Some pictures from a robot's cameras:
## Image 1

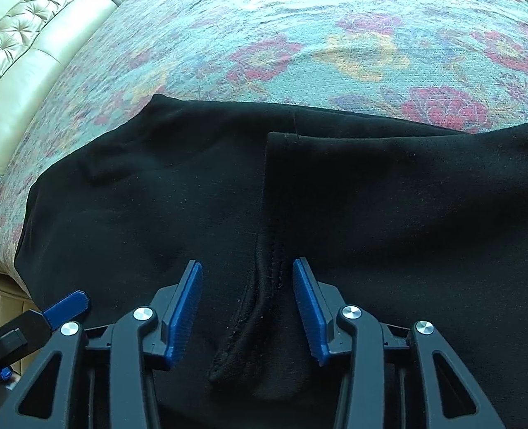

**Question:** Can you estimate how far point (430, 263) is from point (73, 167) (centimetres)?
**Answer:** 36.4

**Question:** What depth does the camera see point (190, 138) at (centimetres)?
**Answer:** 19.7

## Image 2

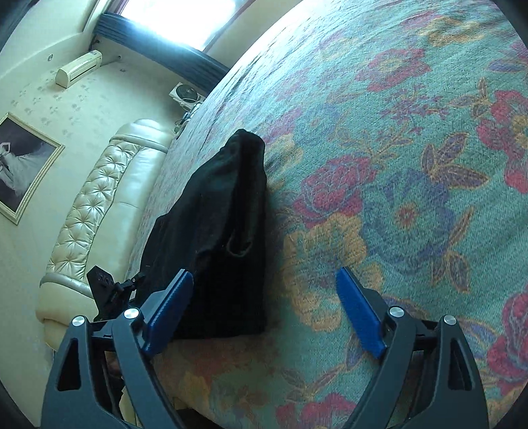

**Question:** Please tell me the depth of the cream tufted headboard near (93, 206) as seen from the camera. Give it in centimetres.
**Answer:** 112.2

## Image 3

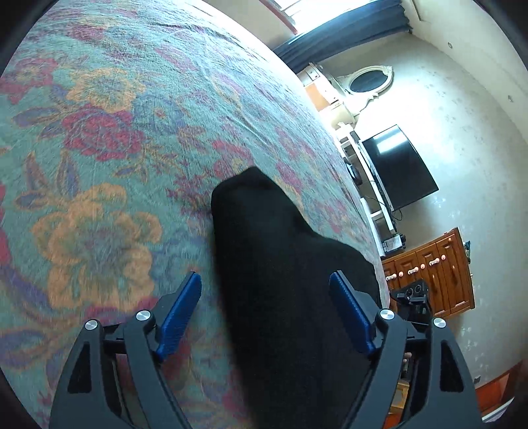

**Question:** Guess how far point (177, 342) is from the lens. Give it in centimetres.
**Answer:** 7.4

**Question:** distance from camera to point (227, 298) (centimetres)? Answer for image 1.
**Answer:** 14.2

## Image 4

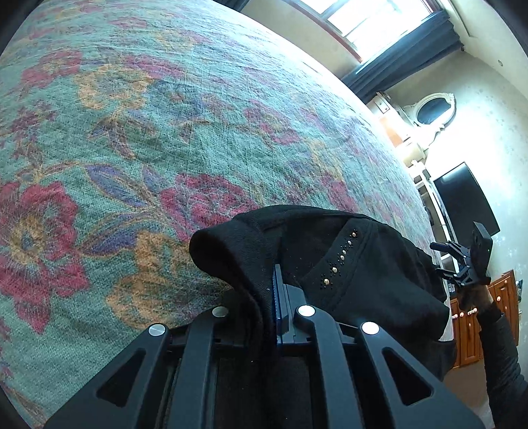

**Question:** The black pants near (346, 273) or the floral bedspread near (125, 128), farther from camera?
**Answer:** black pants

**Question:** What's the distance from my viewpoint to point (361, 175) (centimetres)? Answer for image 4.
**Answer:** 33.5

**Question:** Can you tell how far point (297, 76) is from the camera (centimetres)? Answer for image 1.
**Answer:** 20.6

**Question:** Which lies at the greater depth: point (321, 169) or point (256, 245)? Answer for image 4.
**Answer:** point (321, 169)

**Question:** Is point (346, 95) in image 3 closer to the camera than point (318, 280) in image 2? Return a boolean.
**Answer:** false

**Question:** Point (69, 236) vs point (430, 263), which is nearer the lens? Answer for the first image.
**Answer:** point (430, 263)

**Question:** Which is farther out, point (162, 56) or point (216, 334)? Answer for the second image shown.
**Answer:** point (162, 56)

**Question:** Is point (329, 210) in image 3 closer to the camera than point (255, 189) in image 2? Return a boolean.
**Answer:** false

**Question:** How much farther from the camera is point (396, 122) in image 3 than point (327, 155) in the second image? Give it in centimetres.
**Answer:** 164.1

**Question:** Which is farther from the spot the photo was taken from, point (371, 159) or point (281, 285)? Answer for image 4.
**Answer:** point (371, 159)

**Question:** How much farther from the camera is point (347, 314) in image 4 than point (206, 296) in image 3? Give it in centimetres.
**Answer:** 2.4

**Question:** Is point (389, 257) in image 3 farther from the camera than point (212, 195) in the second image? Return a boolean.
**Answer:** true

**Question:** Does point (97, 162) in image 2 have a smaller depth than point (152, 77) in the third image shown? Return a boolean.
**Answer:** false

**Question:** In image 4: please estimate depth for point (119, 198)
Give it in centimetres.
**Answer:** 8.7

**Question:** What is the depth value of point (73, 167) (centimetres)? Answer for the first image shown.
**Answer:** 25.0

